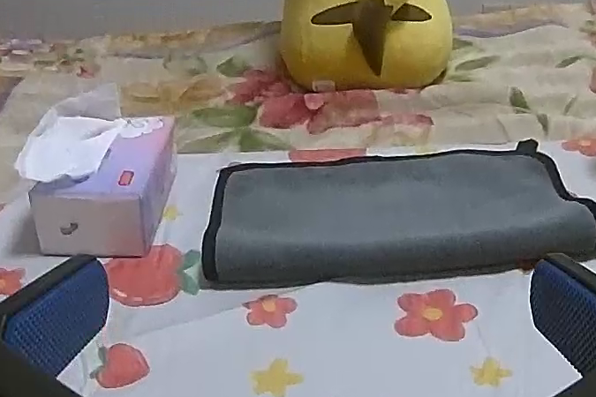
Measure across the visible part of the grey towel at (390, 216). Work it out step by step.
Real span ≈ 30.0 cm
Endpoints: (205, 231), (593, 201)
Apparent span = sqrt((593 - 205)^2 + (231 - 201)^2) = 389 px
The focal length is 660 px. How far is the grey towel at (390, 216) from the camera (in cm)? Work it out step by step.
Depth = focal length * real span / apparent span = 660 * 30.0 / 389 = 50.9 cm
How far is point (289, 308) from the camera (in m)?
0.426
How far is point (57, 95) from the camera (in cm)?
86.7
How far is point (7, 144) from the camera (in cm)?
70.8
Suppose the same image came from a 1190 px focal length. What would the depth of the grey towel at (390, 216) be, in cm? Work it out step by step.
Depth = focal length * real span / apparent span = 1190 * 30.0 / 389 = 91.8 cm
